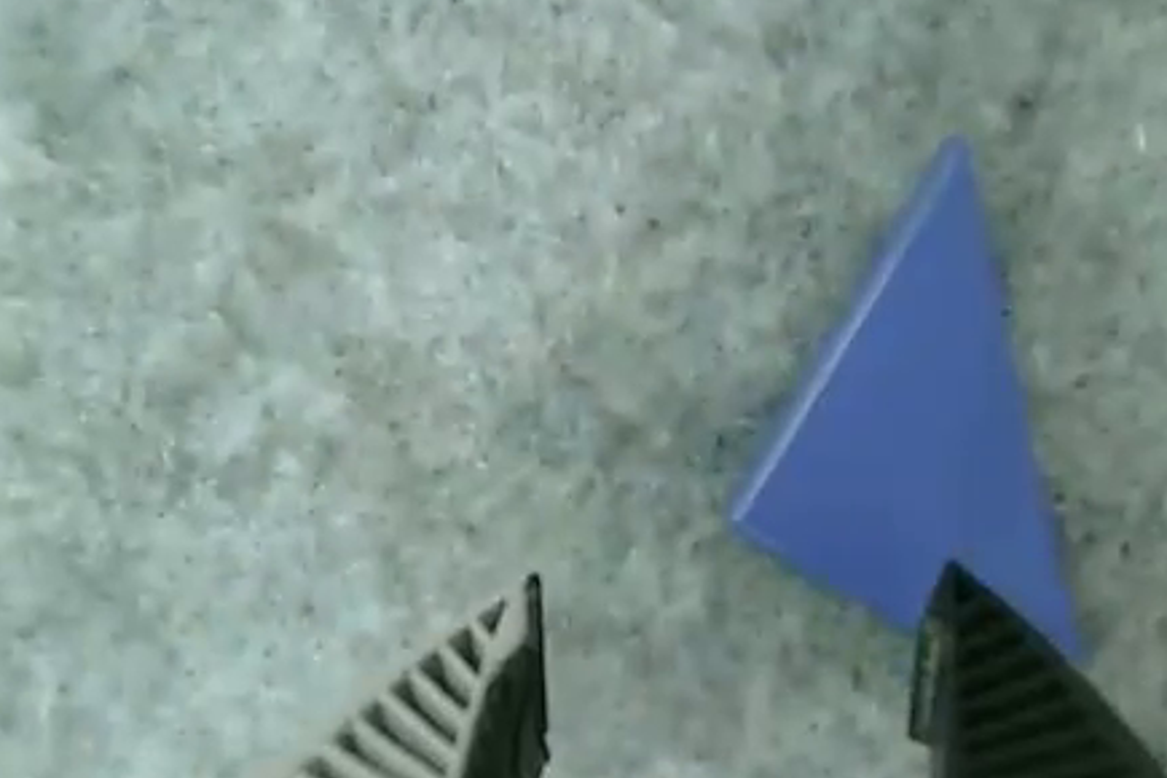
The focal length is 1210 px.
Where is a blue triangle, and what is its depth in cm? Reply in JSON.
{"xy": [897, 470], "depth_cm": 13.2}
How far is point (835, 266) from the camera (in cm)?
13.9
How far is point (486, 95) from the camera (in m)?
0.135
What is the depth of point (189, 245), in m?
0.133
